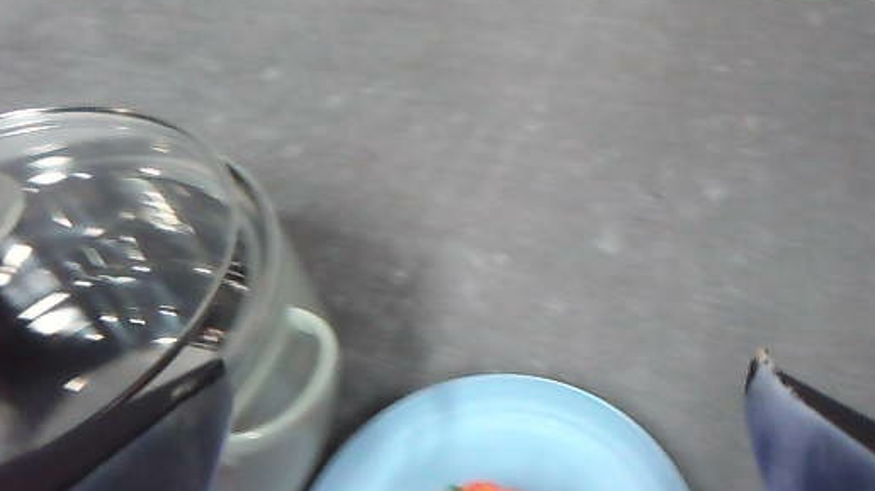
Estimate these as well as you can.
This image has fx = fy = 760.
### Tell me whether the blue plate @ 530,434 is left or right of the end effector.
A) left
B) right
B) right

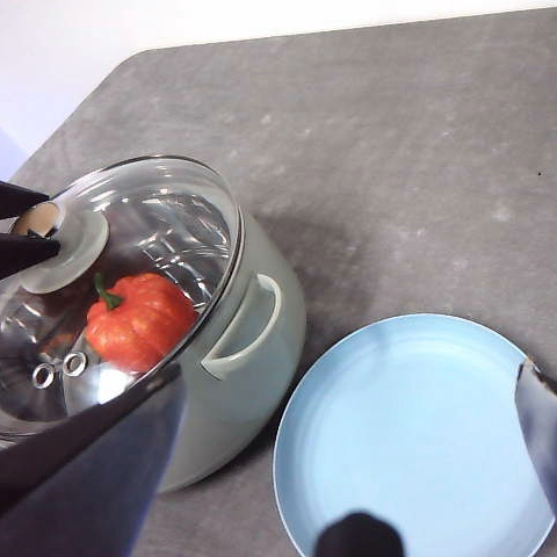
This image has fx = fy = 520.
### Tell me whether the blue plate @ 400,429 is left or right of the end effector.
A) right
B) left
A) right

